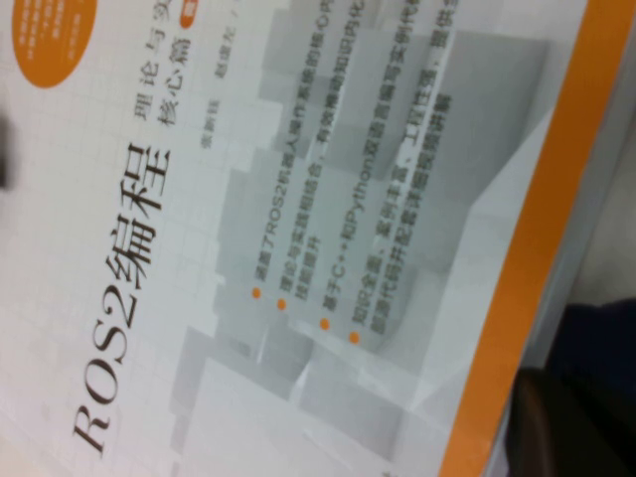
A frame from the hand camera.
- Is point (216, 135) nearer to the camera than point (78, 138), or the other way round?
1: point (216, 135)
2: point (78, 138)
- 1
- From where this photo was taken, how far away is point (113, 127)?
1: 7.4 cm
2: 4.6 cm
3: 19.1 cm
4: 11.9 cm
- 3
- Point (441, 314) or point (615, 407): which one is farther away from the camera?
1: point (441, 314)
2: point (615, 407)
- 1
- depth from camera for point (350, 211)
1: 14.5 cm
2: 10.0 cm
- 1
